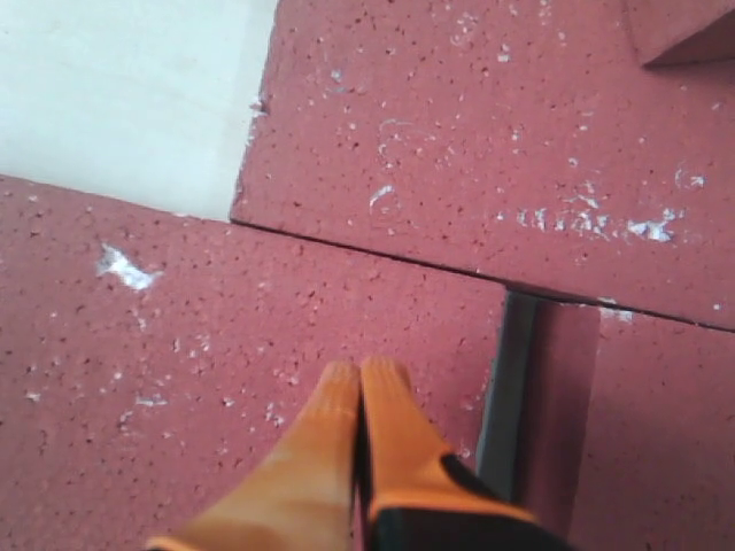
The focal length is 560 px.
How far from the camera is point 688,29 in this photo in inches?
6.72

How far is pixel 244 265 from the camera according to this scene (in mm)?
170

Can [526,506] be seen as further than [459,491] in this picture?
Yes

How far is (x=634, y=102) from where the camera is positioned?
0.198 m

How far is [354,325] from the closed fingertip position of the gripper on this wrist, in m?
0.057

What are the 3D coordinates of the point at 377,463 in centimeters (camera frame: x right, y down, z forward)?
(0.2, 3.0, 8.0)

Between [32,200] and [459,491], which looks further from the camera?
[32,200]

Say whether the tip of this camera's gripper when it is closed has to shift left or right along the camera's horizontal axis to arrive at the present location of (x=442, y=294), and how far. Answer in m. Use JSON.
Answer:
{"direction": "right", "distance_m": 0.025}

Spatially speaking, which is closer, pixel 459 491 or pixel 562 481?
pixel 459 491

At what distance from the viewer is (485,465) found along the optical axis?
23.0 cm

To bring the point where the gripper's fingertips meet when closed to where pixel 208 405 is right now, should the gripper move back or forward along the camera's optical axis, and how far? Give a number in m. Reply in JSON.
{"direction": "forward", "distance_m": 0.045}

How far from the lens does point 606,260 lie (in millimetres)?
192

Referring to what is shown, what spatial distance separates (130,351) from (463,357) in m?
0.101

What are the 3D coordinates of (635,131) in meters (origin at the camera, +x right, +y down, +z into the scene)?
(0.093, -0.042, 0.197)

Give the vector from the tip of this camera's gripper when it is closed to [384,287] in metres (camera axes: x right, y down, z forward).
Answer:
(0.006, -0.020, 0.059)

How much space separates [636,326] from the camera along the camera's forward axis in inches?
7.55

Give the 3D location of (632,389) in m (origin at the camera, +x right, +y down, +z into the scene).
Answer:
(0.089, 0.046, 0.190)

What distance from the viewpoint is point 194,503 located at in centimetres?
16.3

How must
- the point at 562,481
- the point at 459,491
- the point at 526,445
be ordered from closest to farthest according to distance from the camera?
the point at 459,491 → the point at 562,481 → the point at 526,445

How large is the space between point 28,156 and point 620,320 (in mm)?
217

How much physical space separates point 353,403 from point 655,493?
145 mm

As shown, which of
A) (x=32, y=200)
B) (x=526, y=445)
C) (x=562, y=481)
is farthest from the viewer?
(x=526, y=445)

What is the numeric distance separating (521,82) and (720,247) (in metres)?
0.091

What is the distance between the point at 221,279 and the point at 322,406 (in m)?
0.085

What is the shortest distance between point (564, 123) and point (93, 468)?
0.590ft

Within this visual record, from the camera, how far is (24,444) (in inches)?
6.14

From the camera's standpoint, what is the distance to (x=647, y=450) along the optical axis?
18.9cm
